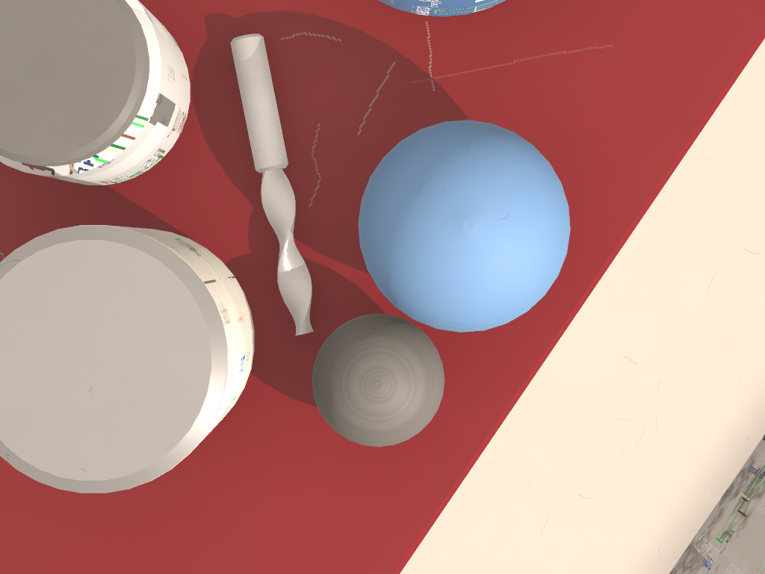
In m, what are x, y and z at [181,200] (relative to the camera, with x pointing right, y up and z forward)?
(-0.067, 0.029, 0.591)

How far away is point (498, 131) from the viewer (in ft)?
1.79

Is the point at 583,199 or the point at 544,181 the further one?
the point at 583,199

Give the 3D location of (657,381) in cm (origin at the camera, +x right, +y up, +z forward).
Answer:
(23.6, -8.1, 151.9)

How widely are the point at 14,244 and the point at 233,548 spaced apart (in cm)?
12.5

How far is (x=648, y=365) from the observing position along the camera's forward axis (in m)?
1.52

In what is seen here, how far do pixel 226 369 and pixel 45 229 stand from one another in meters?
0.13

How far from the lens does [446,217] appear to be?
1.724ft

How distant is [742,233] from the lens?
1.52m

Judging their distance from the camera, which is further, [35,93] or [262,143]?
[262,143]

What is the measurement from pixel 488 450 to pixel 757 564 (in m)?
0.29

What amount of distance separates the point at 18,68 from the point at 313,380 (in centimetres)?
14.3

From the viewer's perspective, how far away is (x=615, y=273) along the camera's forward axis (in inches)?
59.72

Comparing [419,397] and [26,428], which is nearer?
[26,428]

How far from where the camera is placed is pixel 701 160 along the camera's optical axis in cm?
151.5

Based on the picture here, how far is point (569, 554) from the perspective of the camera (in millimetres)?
1522

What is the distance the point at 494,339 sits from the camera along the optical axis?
0.59 meters
